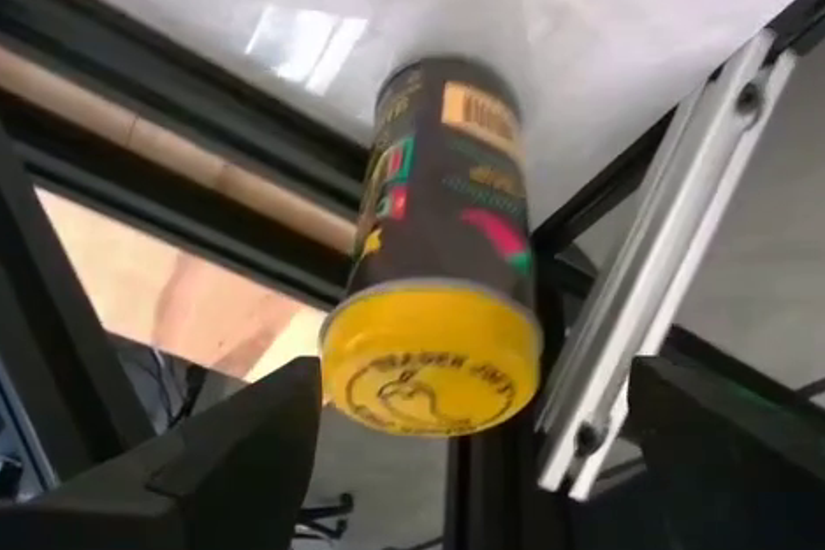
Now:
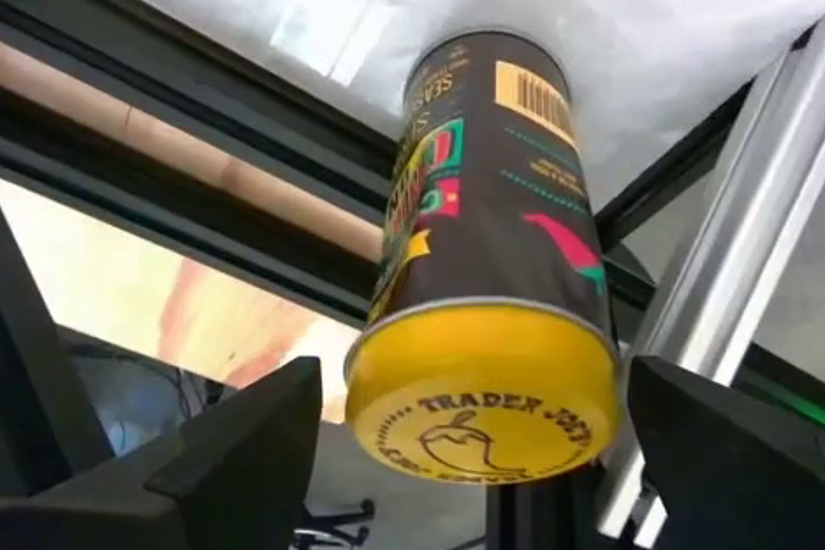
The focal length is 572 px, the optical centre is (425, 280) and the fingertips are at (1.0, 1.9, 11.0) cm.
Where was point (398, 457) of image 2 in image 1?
[366, 413]
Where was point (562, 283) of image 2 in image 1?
[493, 267]
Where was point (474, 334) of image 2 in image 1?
[421, 307]
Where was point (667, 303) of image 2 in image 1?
[602, 292]
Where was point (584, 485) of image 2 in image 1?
[528, 445]
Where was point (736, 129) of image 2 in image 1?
[661, 148]
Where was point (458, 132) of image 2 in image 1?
[409, 148]
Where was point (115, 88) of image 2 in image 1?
[121, 101]
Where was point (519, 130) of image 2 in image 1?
[461, 145]
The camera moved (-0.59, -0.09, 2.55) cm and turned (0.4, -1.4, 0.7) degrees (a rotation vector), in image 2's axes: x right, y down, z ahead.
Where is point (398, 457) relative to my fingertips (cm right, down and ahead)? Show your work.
Match in image 1: (366, 413)
Lens distortion: small
Corrected for the turn = (366, 413) rotated by (-0.4, 1.4, -0.7) degrees = (382, 418)
Parallax in y = 418 − 457 = -39 px
Pixels from centre = 418 − 280 = 138 px
Depth = (focal length × move down − pixels from centre × move ahead) ÷ parallax = (572 × (-0.09) − 138 × 2.55) ÷ (-39) = (-51.48 − 351.9) ÷ (-39) = -403.38 ÷ (-39) = 10.3 cm
Right of the camera = (x − centre x) × depth ÷ focal length = (398 − 425) × 10.3 ÷ 572 = -0.5 cm
Down from the camera = (y − centre y) × depth ÷ focal length = (457 − 280) × 10.3 ÷ 572 = 3.2 cm
Offset = (right, down, depth) − fingertips = (-0.5, 3.2, 10.3) − (1.0, 1.9, 11.0) = (-1.5, 1.3, -0.7) cm
Between the fingers? maybe
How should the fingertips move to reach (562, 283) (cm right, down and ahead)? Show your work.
Match in image 1: (493, 267)
Lens distortion: small
Corrected for the turn = (493, 267) rotated by (-0.4, 1.4, -0.7) degrees = (507, 270)
Parallax in x = 507 − 562 = -55 px
Pixels from centre = 507 − 425 = 82 px
Depth = (focal length × move right − pixels from centre × move ahead) ÷ parallax = (572 × (-0.59) − 82 × 2.55) ÷ (-55) = (-337.48 − 209.1) ÷ (-55) = -546.58 ÷ (-55) = 9.9 cm
Right of the camera = (x − centre x) × depth ÷ focal length = (562 − 425) × 9.9 ÷ 572 = 2.4 cm
Down from the camera = (y − centre y) × depth ÷ focal length = (283 − 280) × 9.9 ÷ 572 = 0.1 cm
Offset = (right, down, depth) − fingertips = (2.4, 0.1, 9.9) − (1.0, 1.9, 11.0) = (1.4, -1.8, -1.1) cm
Between the fingers? no
